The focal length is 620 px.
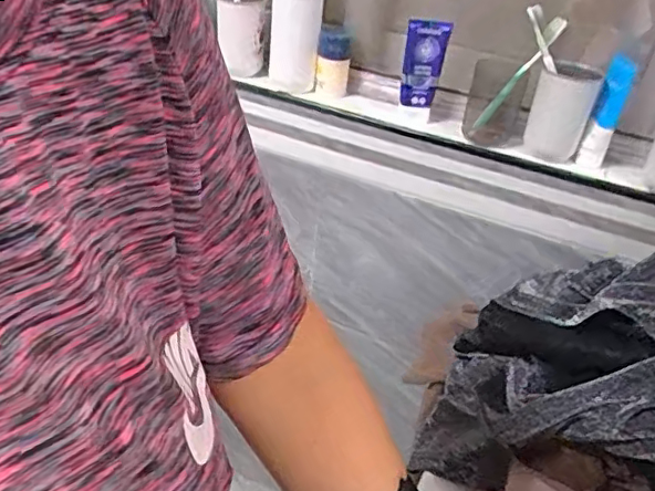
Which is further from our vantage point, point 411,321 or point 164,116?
point 411,321

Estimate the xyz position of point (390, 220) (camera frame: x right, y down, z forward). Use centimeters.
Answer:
(10.1, -4.0, 100.5)

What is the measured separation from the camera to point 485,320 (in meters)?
0.686

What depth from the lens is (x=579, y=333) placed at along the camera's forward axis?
590 millimetres

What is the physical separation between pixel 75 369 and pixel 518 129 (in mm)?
780

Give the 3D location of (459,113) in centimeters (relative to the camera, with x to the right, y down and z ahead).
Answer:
(19.3, -19.3, 91.0)

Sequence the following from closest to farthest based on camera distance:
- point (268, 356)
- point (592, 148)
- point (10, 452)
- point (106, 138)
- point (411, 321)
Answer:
point (10, 452), point (106, 138), point (268, 356), point (592, 148), point (411, 321)

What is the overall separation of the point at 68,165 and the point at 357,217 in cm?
82.7

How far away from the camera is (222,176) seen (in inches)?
12.11

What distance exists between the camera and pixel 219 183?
0.307 metres

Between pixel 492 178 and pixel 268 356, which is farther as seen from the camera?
pixel 492 178

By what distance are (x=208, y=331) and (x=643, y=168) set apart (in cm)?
72.2

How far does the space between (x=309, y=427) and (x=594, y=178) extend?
650 millimetres

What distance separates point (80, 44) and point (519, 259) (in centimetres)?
82.8

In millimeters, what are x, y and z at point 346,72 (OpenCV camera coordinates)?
(29, -264, 950)

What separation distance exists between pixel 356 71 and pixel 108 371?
810 mm

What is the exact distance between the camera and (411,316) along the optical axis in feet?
3.446

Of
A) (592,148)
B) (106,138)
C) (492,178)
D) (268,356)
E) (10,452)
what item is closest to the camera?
(10,452)

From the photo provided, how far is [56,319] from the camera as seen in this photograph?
0.216 m

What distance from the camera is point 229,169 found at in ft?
1.018

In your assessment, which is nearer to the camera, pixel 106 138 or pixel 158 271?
pixel 106 138

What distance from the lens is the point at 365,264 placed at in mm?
1071

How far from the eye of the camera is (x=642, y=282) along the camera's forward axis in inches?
22.45
